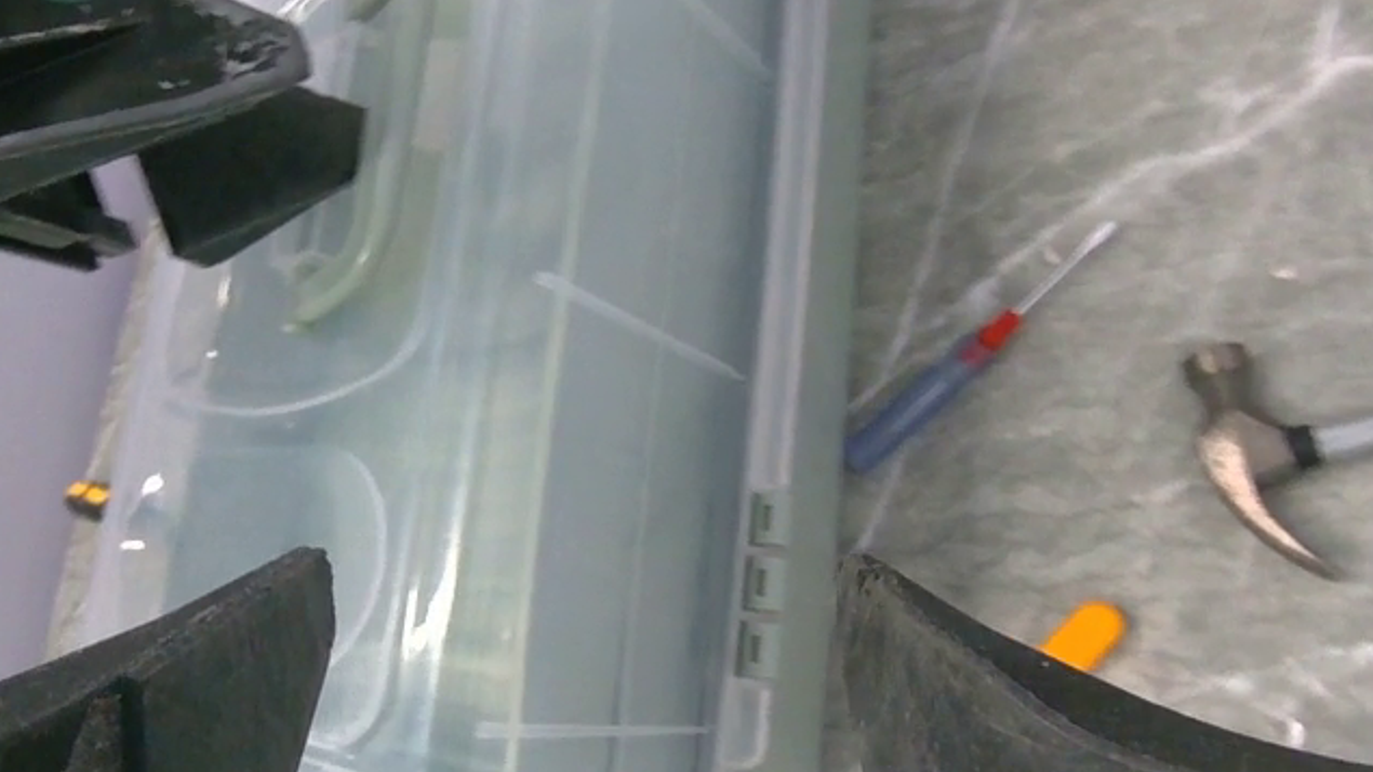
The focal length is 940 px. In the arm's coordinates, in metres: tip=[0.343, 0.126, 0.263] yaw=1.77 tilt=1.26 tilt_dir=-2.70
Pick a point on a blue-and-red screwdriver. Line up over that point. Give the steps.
Blue-and-red screwdriver: at (920, 401)
Spot straight below the gripper: (1015, 673)
Gap right in the image ≈ -0.022 m
Gap up in the image ≈ 0.108 m
Image right, in the arm's axes = (cos(yaw), sin(yaw)) = (cos(1.77), sin(1.77)) = (-0.198, 0.980)
Image up, in the arm's axes = (-sin(yaw), cos(yaw)) = (-0.980, -0.198)
Move = gap right × image right + gap up × image up = -0.022 × (-0.198, 0.980) + 0.108 × (-0.980, -0.198) = (-0.101, -0.043) m
Goal = tip + move = (0.343, 0.126) + (-0.101, -0.043) = (0.242, 0.083) m
Distance to move = √((-0.101)² + (-0.043)²) = 0.110 m
Lined up already (within 0.02 m)? 0.110 ≥ 0.02, so no
